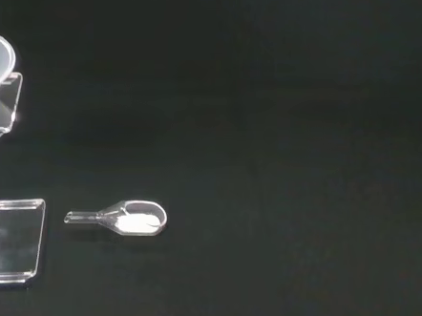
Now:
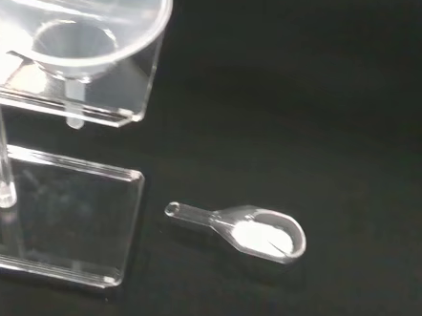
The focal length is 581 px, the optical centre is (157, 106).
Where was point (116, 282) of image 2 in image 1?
[33, 273]
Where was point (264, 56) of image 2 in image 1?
[126, 104]
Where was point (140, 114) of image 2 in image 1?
[9, 127]
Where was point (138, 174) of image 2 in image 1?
[41, 201]
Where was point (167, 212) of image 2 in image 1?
[65, 220]
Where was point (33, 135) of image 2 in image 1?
out of view
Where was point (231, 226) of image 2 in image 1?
[114, 220]
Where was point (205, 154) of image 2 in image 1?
[89, 178]
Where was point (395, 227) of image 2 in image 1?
[230, 197]
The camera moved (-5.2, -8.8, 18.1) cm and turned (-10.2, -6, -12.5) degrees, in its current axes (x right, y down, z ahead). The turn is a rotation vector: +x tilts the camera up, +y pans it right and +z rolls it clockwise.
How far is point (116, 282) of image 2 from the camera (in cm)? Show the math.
In image 1: (33, 273)
Lens distortion: small
Without the rotation = (33, 273) rotated by (10.2, 6, 12.5) degrees = (77, 142)
Parallax in y = 142 - 282 = -140 px
Pixels from centre = 142 - 106 = 36 px
Depth = (focal length * move down - pixels from centre * move ahead) / parallax = (581 * (-8.8) - 36 * 18.1) / (-140) = (-5112.8 - 651.6) / (-140) = -5764.4 / (-140) = 41.2 cm
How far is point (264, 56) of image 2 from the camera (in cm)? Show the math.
In image 1: (126, 104)
Lens distortion: small
Without the rotation = (126, 104) rotated by (10.2, 6, 12.5) degrees = (199, 0)
Parallax in x = 199 - 264 = -65 px
Pixels from centre = 199 - 157 = 42 px
Depth = (focal length * move right - pixels from centre * move ahead) / parallax = (581 * (-5.2) - 42 * 18.1) / (-65) = (-3021.2 - 760.2) / (-65) = -3781.4 / (-65) = 58.2 cm
